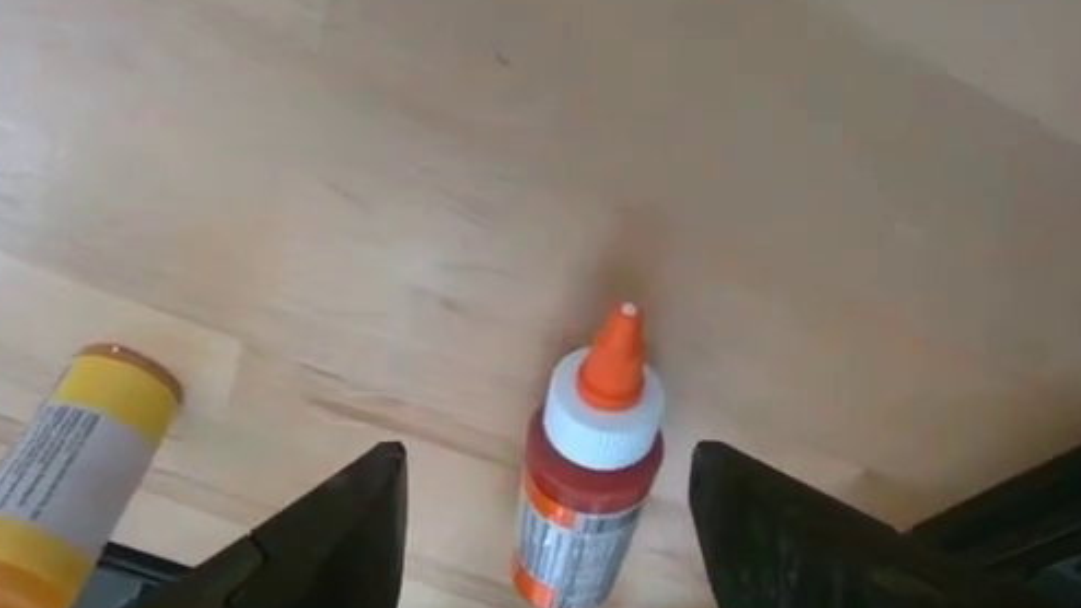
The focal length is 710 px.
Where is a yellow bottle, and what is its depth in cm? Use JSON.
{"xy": [36, 490], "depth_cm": 18.3}
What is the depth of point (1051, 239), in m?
0.132
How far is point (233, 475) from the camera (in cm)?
25.6
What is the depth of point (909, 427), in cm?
17.6
